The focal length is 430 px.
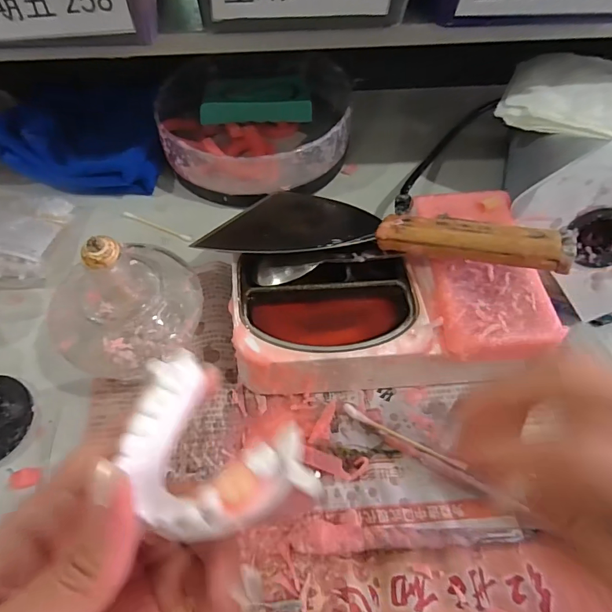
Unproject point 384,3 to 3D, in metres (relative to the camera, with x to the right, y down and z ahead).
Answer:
(0.048, -0.196, 0.274)

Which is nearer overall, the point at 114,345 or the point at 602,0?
the point at 114,345

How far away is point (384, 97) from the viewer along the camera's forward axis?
1.674 ft

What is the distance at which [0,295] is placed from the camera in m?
0.31

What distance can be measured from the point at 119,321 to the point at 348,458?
16.2 centimetres

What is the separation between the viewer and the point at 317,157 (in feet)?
1.19

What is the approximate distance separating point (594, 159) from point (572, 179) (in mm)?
15

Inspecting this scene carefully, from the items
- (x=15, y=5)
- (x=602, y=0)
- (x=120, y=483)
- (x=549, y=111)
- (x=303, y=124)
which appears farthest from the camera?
(x=303, y=124)

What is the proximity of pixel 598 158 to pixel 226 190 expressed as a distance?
0.865 ft

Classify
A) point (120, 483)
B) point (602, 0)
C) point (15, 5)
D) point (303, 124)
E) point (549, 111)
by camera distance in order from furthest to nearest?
point (303, 124) → point (549, 111) → point (602, 0) → point (15, 5) → point (120, 483)

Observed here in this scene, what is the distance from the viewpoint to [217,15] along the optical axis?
26.4 centimetres

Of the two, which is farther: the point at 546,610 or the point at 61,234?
the point at 61,234

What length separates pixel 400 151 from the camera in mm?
443

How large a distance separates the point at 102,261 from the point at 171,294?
1.96 inches

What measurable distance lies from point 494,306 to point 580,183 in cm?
10.2

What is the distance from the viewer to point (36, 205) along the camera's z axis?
0.34 m

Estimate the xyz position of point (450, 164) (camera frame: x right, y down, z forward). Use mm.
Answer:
(138, -142, 438)

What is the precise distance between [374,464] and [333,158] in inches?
10.04

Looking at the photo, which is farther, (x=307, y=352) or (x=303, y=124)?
(x=303, y=124)

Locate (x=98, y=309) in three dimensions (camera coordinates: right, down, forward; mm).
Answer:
(-123, 1, 237)

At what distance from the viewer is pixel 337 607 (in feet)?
0.77

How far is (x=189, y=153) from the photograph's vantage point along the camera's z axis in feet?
1.15

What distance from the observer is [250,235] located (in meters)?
0.29
